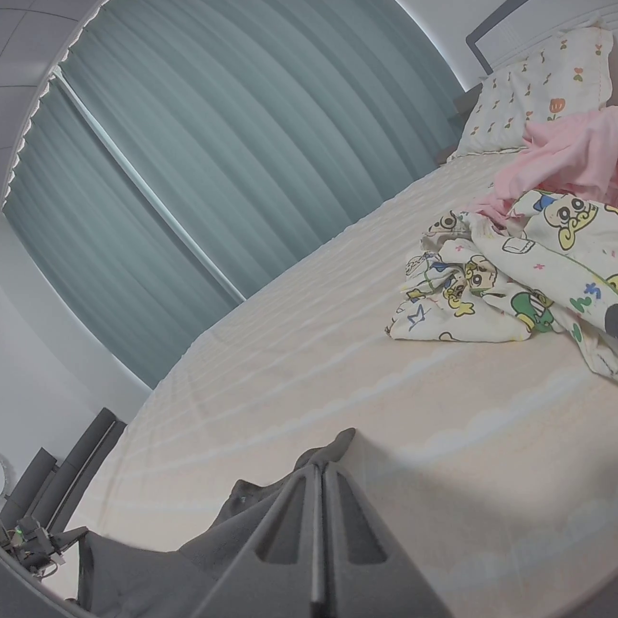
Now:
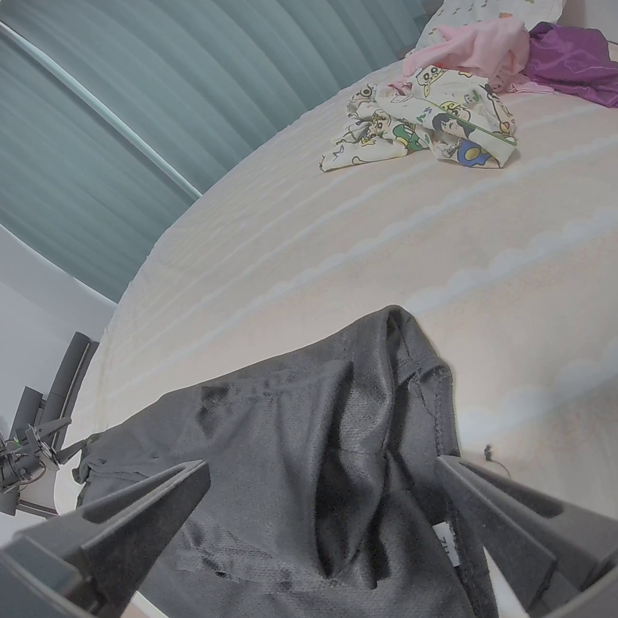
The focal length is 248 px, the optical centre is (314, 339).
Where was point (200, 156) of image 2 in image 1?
[245, 260]
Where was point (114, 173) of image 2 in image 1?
[162, 265]
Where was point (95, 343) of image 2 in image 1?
[121, 424]
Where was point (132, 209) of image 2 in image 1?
[175, 302]
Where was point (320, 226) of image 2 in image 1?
[397, 474]
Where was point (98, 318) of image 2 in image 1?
[129, 399]
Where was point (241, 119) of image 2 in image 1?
[286, 227]
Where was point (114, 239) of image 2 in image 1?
[155, 326]
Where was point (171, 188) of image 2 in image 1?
[215, 288]
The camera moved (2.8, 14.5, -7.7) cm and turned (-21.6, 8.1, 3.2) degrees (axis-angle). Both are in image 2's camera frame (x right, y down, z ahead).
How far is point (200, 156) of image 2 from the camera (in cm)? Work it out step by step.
Same point in image 1: (245, 260)
Lens distortion: too large to triangulate
Depth: about 119.7 cm
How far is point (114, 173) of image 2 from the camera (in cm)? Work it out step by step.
Same point in image 1: (162, 265)
Lens distortion: too large to triangulate
Depth: about 114.0 cm
